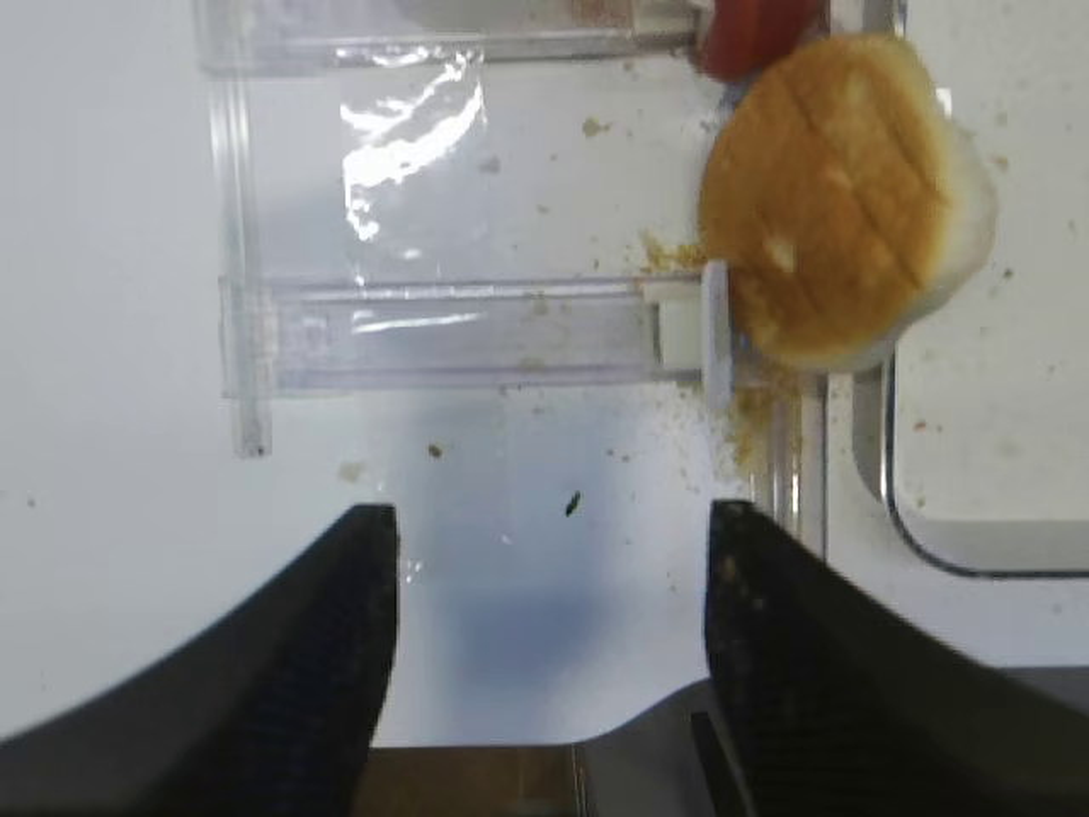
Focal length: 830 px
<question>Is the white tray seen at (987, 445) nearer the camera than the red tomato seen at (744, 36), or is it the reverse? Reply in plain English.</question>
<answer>The nearer one is the red tomato.</answer>
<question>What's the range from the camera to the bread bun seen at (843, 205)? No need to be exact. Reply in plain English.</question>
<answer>20 centimetres or so.</answer>
